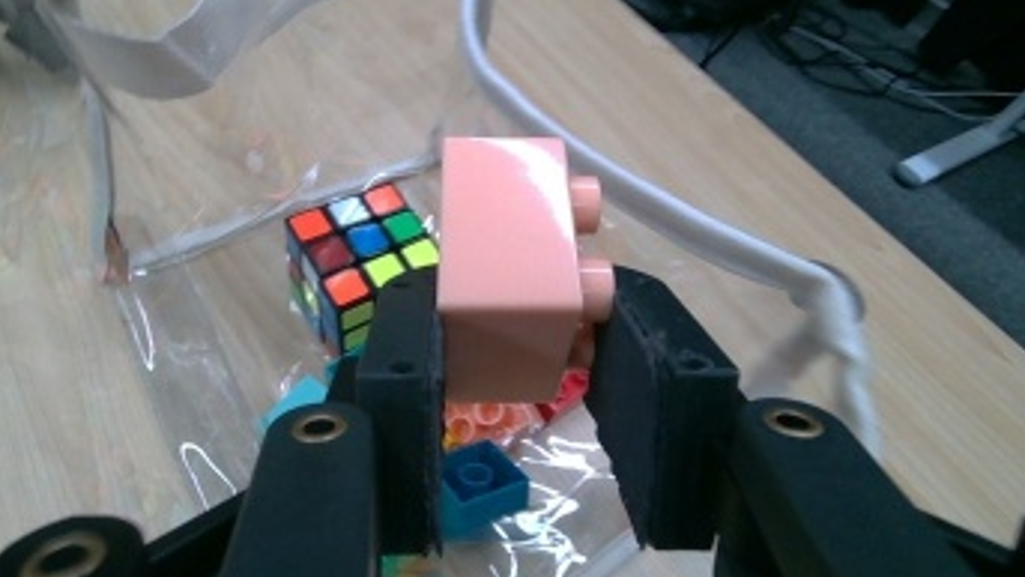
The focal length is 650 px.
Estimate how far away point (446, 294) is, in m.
0.085
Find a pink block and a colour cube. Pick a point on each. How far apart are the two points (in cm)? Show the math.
Pink block: pixel (509, 261), depth ≈ 8.8 cm
Colour cube: pixel (360, 255), depth ≈ 28.7 cm
Difference across the image ≈ 5.3 cm
Depth difference = 28.7 − 8.8 = 19.9 cm
Straight-line distance = √(difference across the image² + depth difference²) = √(5.3² + 19.9²) = 20.6 cm
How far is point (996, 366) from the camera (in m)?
0.383
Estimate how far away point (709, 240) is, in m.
0.135
